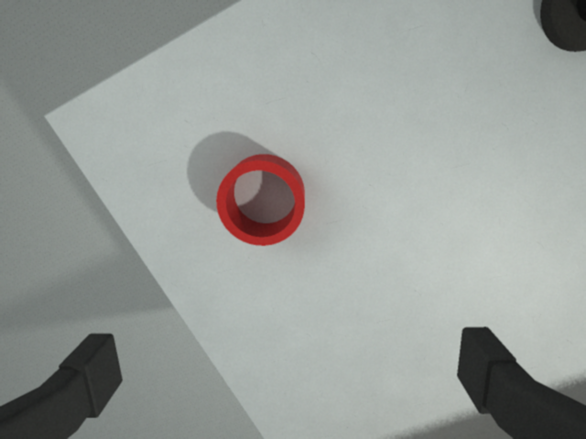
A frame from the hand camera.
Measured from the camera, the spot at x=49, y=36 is 46.3 inches away.
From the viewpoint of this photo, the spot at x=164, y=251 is 18.2 inches away.
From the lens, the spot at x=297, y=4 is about 14.4 inches away.
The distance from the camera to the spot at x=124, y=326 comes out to 60.6 inches.
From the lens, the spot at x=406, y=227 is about 17.3 inches away.
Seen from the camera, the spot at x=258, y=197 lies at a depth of 17.0 inches.
